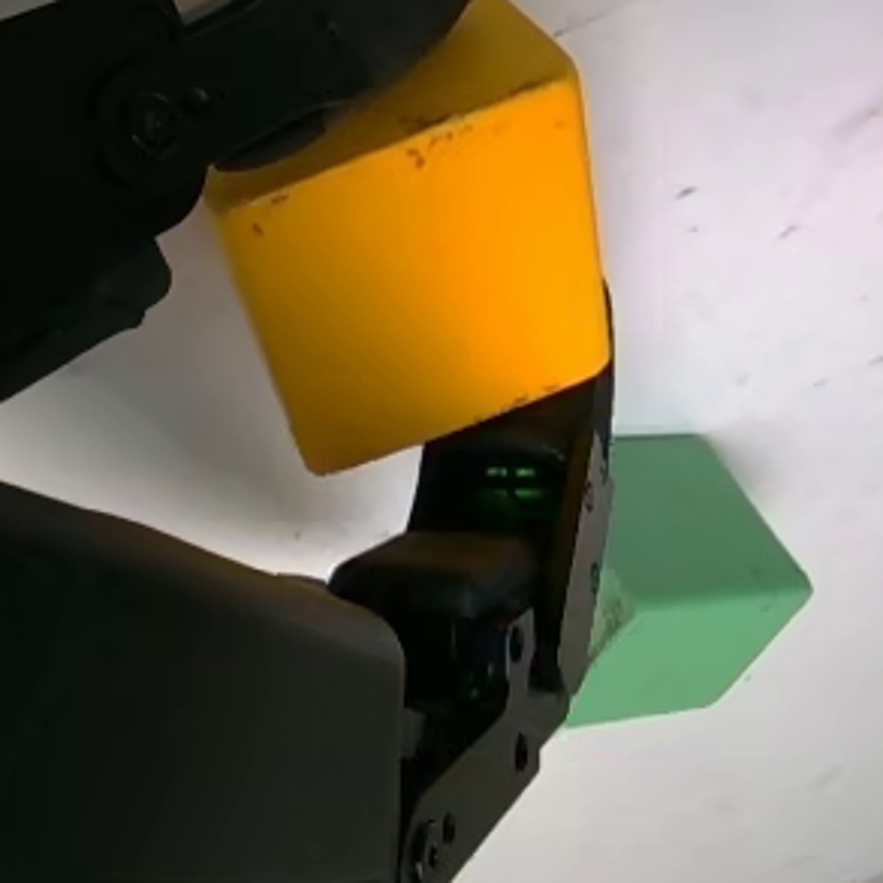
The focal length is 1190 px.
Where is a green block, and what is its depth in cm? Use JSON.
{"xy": [703, 583], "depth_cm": 23.8}
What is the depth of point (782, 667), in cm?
39.5
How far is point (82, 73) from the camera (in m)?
0.09
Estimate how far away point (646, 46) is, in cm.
19.6
